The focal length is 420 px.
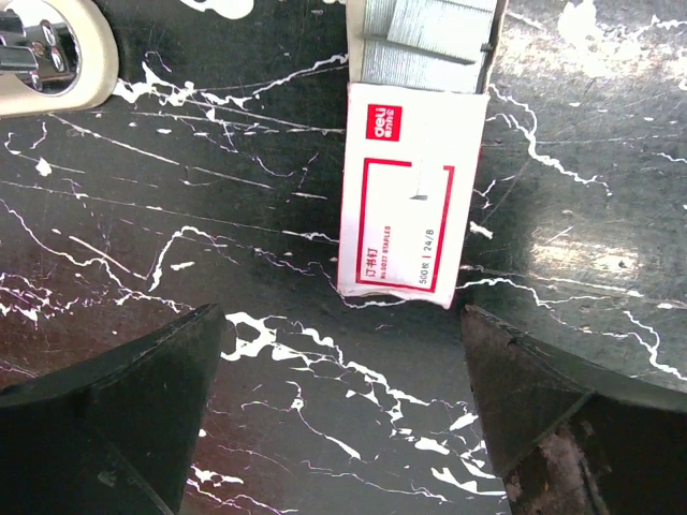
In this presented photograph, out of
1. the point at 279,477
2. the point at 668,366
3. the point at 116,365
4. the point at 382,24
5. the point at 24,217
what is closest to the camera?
the point at 116,365

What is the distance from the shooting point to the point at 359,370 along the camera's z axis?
171mm

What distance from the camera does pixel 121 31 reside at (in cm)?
13.5

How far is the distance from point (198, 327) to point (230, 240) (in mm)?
43

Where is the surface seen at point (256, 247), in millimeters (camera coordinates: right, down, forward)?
(-33, -5, 157)

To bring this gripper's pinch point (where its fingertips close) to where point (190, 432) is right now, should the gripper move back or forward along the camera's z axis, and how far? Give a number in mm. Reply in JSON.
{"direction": "back", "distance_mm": 29}

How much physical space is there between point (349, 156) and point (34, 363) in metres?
0.196

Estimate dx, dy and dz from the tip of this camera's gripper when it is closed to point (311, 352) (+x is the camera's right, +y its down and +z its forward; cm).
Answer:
(-1.2, 1.8, 2.3)

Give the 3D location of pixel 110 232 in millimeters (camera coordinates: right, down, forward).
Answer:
(-95, -12, 168)

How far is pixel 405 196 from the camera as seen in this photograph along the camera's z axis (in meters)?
0.128

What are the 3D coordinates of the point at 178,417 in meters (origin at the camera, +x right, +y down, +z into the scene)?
(-0.044, 0.042, 0.111)

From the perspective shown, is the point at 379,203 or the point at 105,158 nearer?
the point at 379,203

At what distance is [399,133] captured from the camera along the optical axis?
0.120 metres

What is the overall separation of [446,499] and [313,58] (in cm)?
19.2

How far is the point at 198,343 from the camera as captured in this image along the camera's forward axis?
0.410 ft

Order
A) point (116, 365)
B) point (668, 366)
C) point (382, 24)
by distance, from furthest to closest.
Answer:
point (668, 366) → point (382, 24) → point (116, 365)

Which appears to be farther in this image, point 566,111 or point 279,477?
point 279,477

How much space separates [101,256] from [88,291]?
0.021m

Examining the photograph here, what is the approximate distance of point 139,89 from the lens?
14.2 centimetres

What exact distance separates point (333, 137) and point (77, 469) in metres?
0.108

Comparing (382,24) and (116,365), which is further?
(382,24)

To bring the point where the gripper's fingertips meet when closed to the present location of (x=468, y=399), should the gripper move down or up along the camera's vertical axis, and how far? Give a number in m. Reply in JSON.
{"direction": "down", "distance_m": 0.036}

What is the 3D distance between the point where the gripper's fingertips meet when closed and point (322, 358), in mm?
32

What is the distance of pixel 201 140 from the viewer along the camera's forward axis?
14.4 cm

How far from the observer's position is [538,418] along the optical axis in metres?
0.091

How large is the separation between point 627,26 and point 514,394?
101 millimetres

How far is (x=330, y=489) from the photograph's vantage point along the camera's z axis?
20.4 cm
